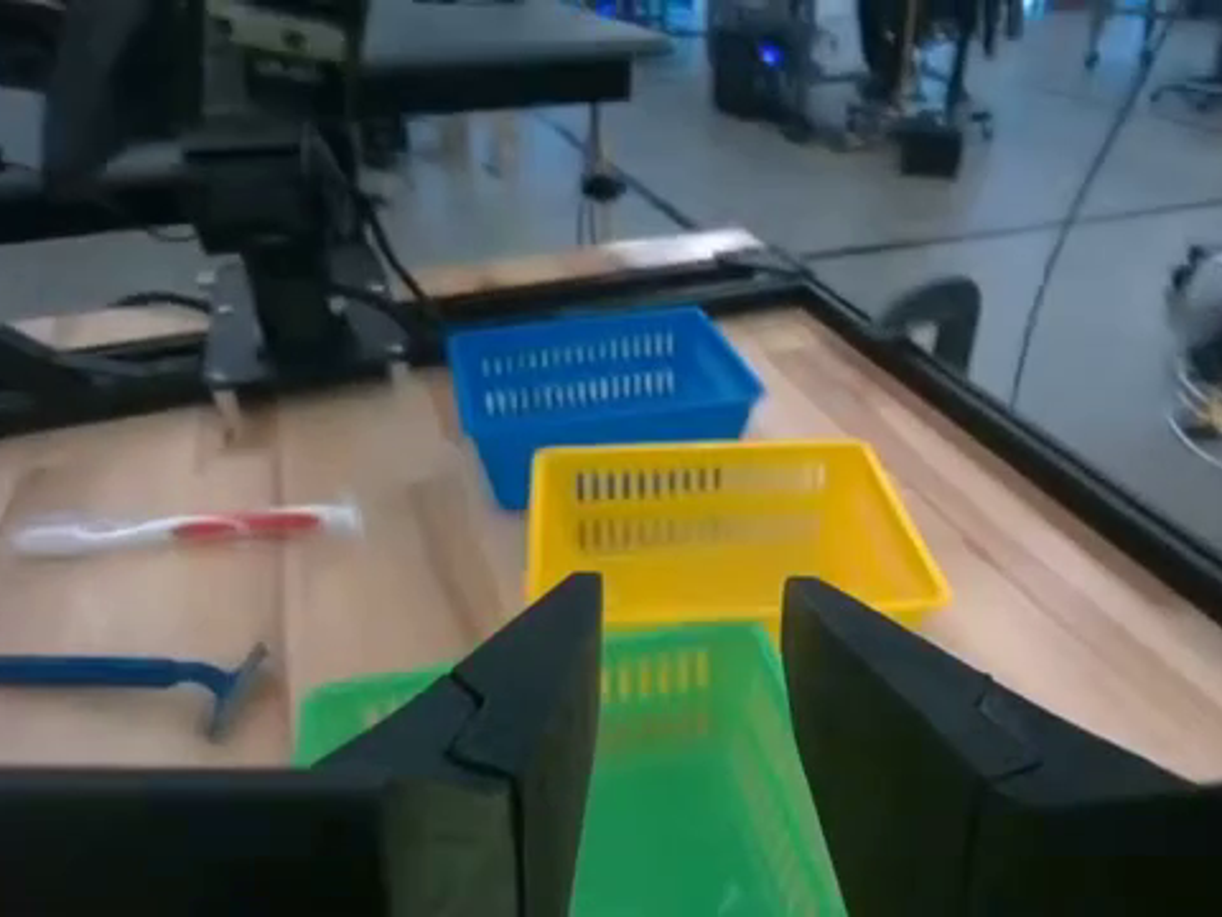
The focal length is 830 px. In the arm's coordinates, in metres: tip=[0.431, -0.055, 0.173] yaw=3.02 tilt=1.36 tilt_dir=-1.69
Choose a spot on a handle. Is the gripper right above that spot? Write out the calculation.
Handle: pixel (6, 671)
Where the gripper would land: below the image
Error right in the image ≈ -0.264 m
Error up in the image ≈ 0.151 m
Image right, in the arm's axes = (cos(yaw), sin(yaw)) = (cos(3.02), sin(3.02)) = (-0.993, 0.121)
Image up, in the arm's axes = (-sin(yaw), cos(yaw)) = (-0.121, -0.993)
Move = error right × image right + error up × image up = -0.264 × (-0.993, 0.121) + 0.151 × (-0.121, -0.993) = (0.244, -0.182) m
New position = tip + move = (0.431, -0.055) + (0.244, -0.182) = (0.675, -0.237) m
Length of the move = √(0.244² + (-0.182)²) = 0.304 m
Lined up (within 0.02 m)? 0.304 ≥ 0.02, so no
